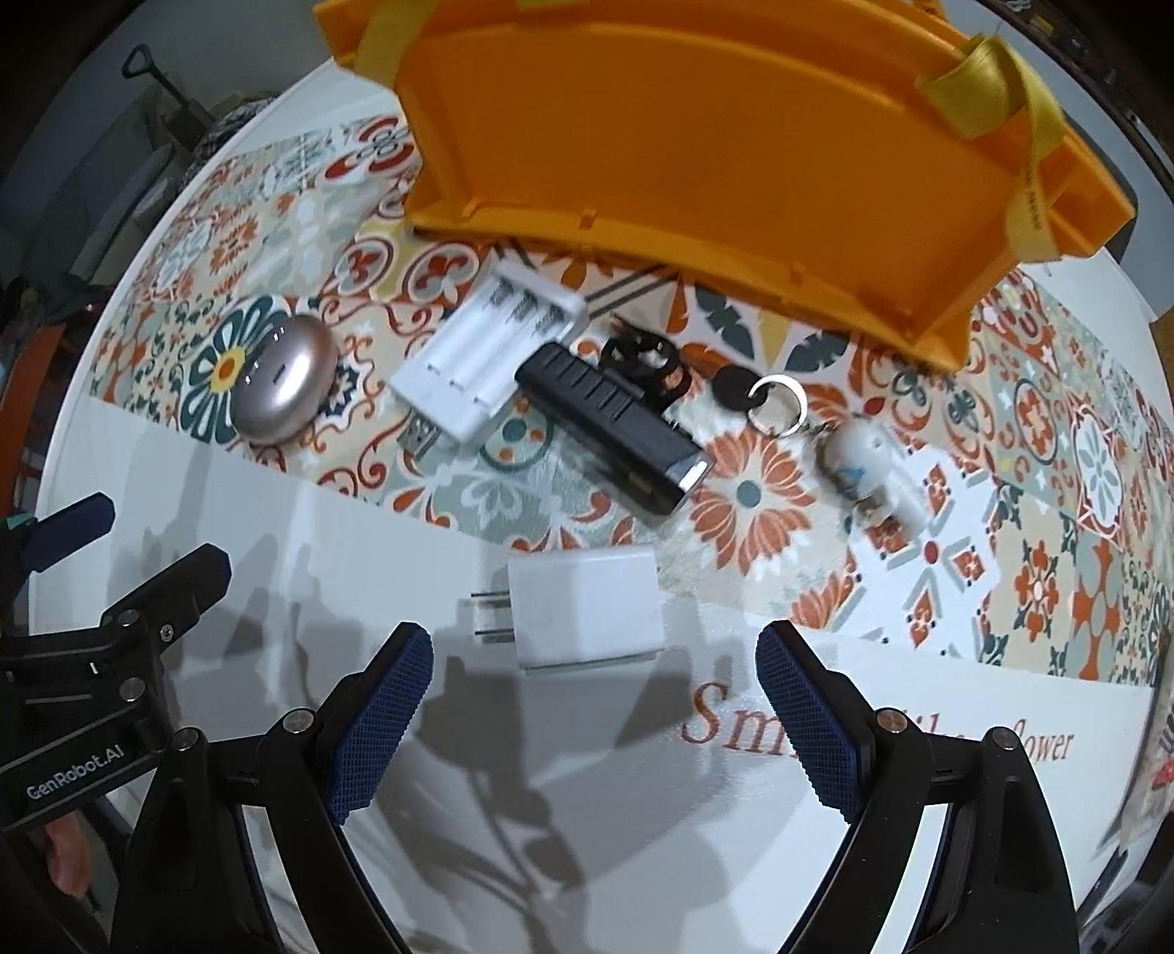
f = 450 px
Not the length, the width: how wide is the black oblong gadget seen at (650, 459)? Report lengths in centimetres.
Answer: Looks like 2.5 centimetres.
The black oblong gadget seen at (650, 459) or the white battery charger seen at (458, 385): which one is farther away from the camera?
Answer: The white battery charger is the more distant one.
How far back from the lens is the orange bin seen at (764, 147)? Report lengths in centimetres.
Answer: Roughly 10.8 centimetres from the viewpoint.
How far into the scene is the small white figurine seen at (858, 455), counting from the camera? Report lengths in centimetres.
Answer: Somewhere near 14.2 centimetres.
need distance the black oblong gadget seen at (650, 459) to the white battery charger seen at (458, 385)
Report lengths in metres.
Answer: Around 0.084 metres, point to point.
